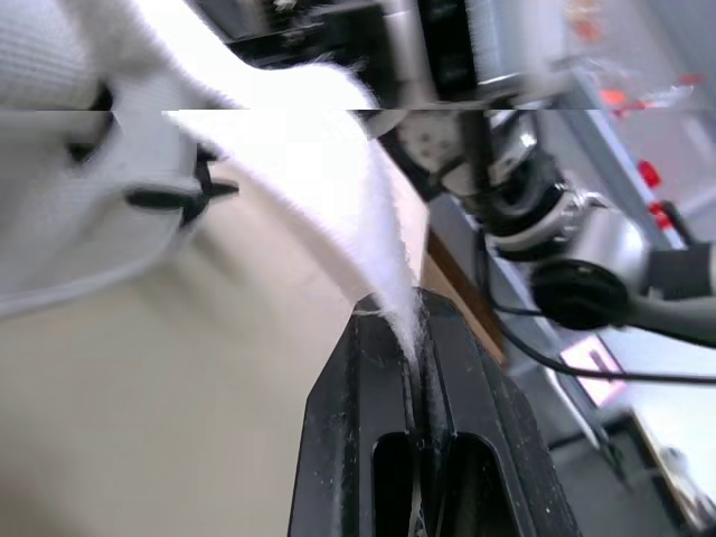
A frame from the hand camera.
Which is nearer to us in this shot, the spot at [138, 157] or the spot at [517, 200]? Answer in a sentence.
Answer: The spot at [138, 157] is closer to the camera.
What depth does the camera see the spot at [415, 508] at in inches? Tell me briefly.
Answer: Somewhere near 2.5 inches.
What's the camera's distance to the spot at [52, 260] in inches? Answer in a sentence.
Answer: The camera is 4.4 inches from the spot at [52, 260].
